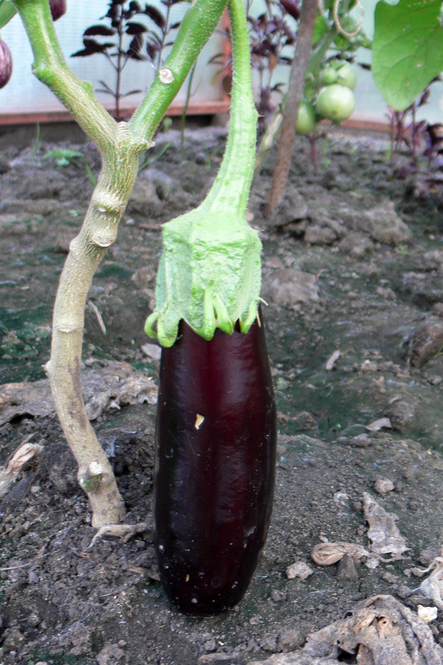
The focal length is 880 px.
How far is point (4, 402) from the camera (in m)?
0.66
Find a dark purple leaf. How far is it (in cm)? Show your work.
Pixel: (92, 48)
Edges: (71, 55), (114, 44)
Apparent span = sqrt((114 - 71)**2 + (55 - 44)**2) = 44 px
True span ~ 6.6 cm
Depth = focal length * true span / apparent span = 880 * 6.6 / 44 = 132.0 cm
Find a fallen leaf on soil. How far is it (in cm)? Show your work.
Pixel: (382, 530)
Edges: (363, 492), (397, 558)
Apparent span = sqrt((397 - 363)**2 + (558 - 492)**2) = 74 px
True span ~ 4.7 cm
Depth = focal length * true span / apparent span = 880 * 4.7 / 74 = 55.9 cm
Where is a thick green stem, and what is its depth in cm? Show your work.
Pixel: (75, 322)
Edges: (95, 525), (122, 123)
Apparent span = sqrt((122 - 95)**2 + (525 - 123)**2) = 403 px
True span ~ 22.1 cm
Depth = focal length * true span / apparent span = 880 * 22.1 / 403 = 48.3 cm
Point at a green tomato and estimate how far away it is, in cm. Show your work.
Pixel: (335, 102)
Edges: (316, 101), (354, 104)
Apparent span = sqrt((354 - 316)**2 + (104 - 101)**2) = 38 px
True span ~ 4.8 cm
Depth = focal length * true span / apparent span = 880 * 4.8 / 38 = 111.2 cm
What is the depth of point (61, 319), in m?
0.48
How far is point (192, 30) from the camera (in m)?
0.42
